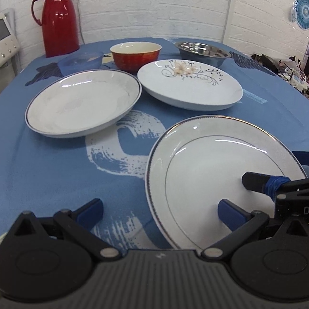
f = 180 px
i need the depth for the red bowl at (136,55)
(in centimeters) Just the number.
30

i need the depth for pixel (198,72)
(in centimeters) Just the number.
34

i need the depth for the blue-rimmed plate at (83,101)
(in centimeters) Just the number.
26

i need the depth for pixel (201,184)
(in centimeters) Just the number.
17

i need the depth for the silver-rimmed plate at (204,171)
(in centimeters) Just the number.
18

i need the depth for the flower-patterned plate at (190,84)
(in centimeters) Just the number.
32

